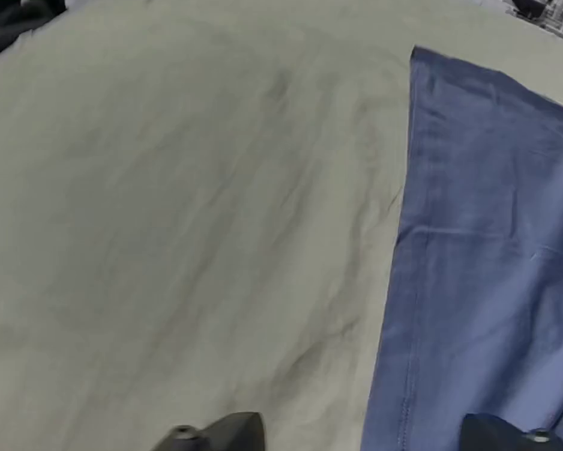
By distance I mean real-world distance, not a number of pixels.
- How far is the point at (x=460, y=189) located from the point at (x=440, y=246)?
- About 2 in apart.
- Which of these is closer to the viewer: the point at (x=460, y=189) or the point at (x=440, y=246)?
- The point at (x=440, y=246) is nearer the lens.
- Estimate the distance from the camera to the point at (x=434, y=332).
- Looks like 6 in.
- Ranking the point at (x=397, y=374) and the point at (x=361, y=227) by distance from the camera, which comes out farther?
- The point at (x=361, y=227) is further.
- Measure the straight-line distance from the point at (x=397, y=374) to the point at (x=361, y=227).
- I'd say 4 in.
- Determine whether the point at (x=207, y=155) is located at a distance greater than 5 in from the camera.
- yes
- In three-dimensional space, how far apart are the point at (x=207, y=155) and the point at (x=434, y=332)?
- My estimate is 8 in.
